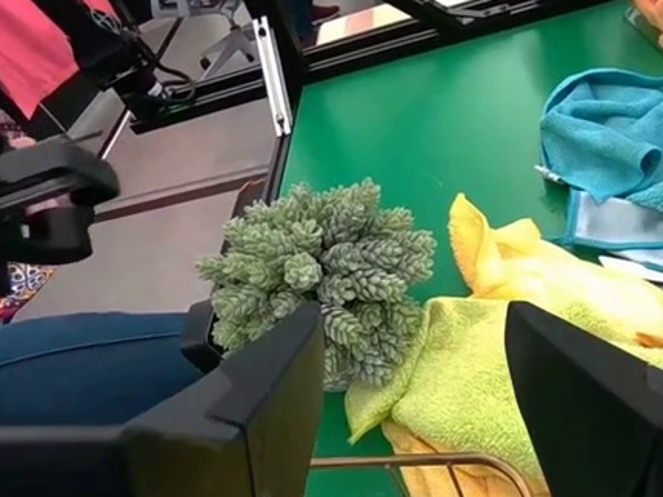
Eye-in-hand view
Is the point at 65,86 farther from the camera than the point at 616,359? Return a boolean. true
For this photo, is the point at 339,296 or the point at 476,13 closer to the camera? the point at 339,296
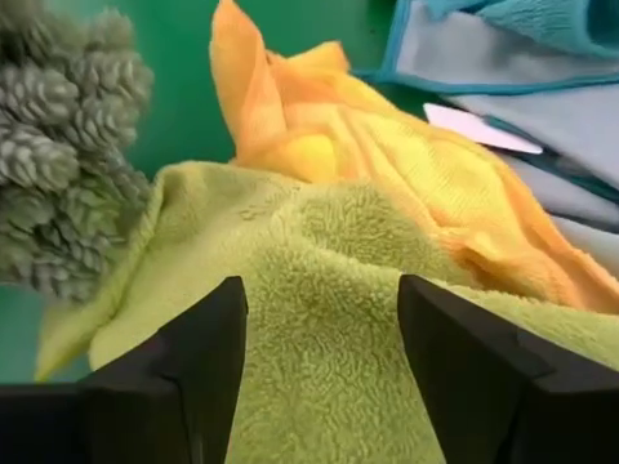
Is the point at 617,74 farther from the camera than the point at 325,175? Return a boolean. true
For this photo, is the point at 501,326 or the point at 34,331 closer to the camera? the point at 501,326
